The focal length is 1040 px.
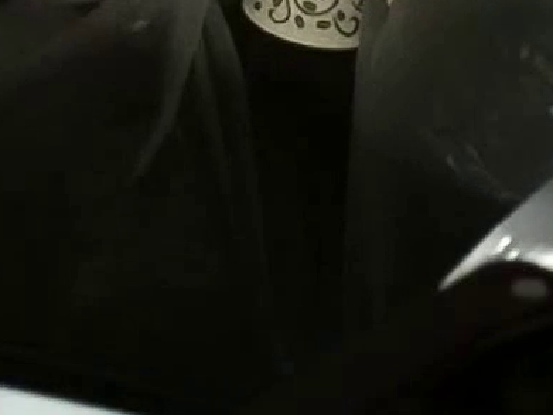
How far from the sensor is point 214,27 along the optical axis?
628 mm

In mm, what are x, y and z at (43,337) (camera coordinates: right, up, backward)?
(-116, -65, -577)

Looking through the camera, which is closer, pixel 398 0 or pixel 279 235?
pixel 398 0

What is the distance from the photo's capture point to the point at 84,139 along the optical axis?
592 mm

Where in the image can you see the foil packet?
(550,213)

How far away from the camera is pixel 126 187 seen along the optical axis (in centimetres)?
59.4

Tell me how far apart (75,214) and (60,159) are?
0.101 feet

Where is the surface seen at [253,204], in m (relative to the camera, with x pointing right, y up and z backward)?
(-0.011, 0.002, -0.610)

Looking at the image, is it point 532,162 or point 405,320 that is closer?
point 405,320

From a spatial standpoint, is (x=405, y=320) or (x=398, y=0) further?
(x=398, y=0)

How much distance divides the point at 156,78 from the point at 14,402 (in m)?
0.45

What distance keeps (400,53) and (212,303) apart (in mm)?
173

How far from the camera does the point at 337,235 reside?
616mm

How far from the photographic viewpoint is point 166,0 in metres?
0.62

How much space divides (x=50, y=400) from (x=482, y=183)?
0.37 m

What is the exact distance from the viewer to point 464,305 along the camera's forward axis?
0.12m

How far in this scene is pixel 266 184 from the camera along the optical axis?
2.017 feet

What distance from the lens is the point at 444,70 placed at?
0.52 metres
